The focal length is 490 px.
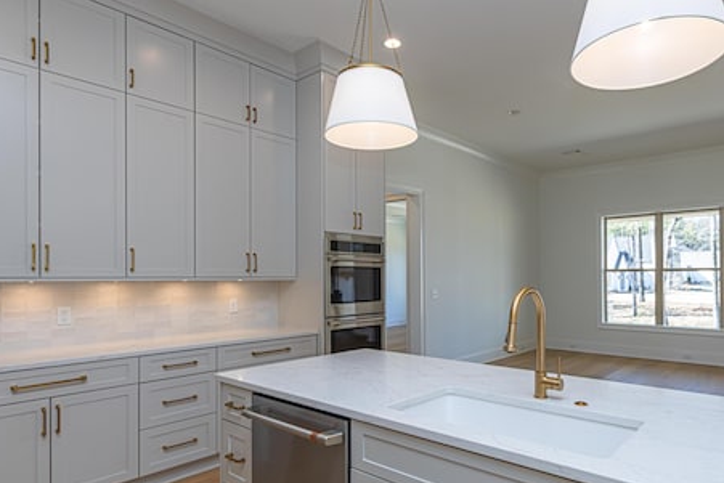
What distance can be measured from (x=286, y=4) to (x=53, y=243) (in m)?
2.00

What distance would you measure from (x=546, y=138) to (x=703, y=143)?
84.3 inches

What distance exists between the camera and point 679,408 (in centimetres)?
139

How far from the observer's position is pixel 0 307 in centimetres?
299

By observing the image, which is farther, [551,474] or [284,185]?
[284,185]

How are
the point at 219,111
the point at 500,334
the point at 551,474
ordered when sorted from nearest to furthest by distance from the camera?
the point at 551,474 < the point at 219,111 < the point at 500,334

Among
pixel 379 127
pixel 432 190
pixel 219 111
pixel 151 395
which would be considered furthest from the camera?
pixel 432 190

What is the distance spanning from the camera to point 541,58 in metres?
3.79

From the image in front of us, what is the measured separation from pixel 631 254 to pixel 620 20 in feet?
22.5

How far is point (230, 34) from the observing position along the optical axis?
3.67 meters

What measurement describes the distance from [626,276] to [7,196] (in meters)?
7.26

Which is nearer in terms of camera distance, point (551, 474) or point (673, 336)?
point (551, 474)

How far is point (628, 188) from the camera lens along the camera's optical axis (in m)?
6.94

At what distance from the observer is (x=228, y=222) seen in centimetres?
366

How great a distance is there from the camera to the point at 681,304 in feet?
21.1

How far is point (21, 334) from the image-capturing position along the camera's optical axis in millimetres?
3053

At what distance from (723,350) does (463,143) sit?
4.46m

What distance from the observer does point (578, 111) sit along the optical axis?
4.95 meters

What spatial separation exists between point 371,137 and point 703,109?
173 inches

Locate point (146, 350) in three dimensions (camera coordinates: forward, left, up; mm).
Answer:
(3035, 1261, -656)

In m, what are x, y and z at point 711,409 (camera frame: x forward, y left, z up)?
(1.36, -1.07, -0.52)

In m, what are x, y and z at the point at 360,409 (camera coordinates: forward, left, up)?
(1.51, 0.00, -0.53)
